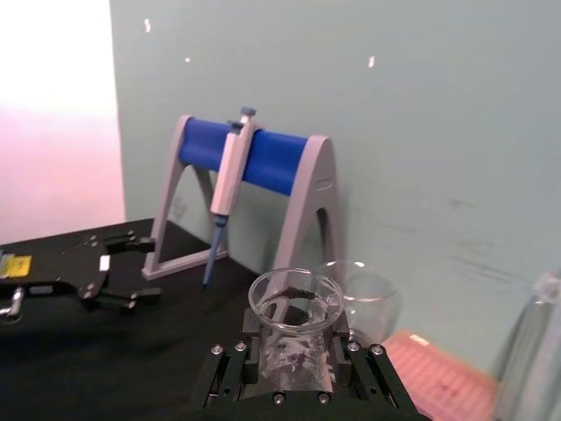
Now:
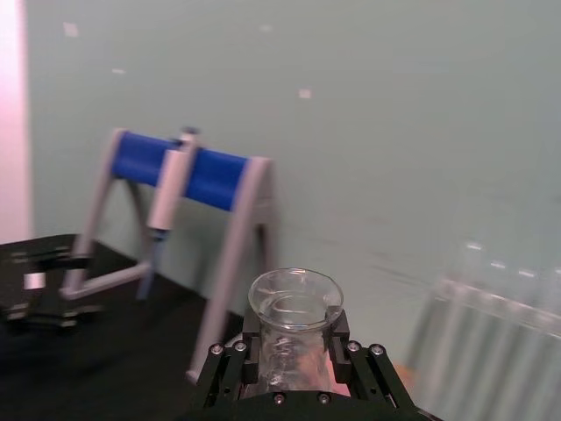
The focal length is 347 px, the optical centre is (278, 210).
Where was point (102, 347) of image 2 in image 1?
[170, 327]
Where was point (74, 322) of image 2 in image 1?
[134, 303]
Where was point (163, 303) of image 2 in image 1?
[230, 287]
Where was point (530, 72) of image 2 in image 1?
out of view
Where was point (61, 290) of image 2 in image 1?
[142, 271]
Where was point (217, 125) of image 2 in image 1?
[280, 106]
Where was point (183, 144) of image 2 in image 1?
[240, 126]
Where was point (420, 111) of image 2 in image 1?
[516, 67]
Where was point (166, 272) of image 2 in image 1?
[235, 256]
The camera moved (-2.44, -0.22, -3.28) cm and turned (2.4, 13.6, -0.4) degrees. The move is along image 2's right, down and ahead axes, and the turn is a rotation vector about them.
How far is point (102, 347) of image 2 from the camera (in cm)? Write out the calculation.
In image 1: (170, 327)
Lens distortion: small
Without the rotation = (170, 327) rotated by (-2.4, -13.6, 0.4) degrees = (67, 357)
Shift in x = 67 - 102 = -35 px
Pixels from centre = 67 - 278 = -211 px
Depth = (focal length · move right - pixels from centre · move ahead) / shift = (347 · (-2.44) - (-211) · (-3.28)) / (-35) = (-846.68 - 692.08) / (-35) = -1538.76 / (-35) = 44.0 cm
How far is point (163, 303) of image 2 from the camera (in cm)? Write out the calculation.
In image 1: (230, 287)
Lens distortion: small
Without the rotation = (230, 287) rotated by (-2.4, -13.6, 0.4) degrees = (140, 307)
Shift in x = 140 - 163 = -23 px
Pixels from centre = 140 - 278 = -138 px
Depth = (focal length · move right - pixels from centre · move ahead) / shift = (347 · (-2.44) - (-138) · (-3.28)) / (-23) = (-846.68 - 452.64) / (-23) = -1299.32 / (-23) = 56.5 cm
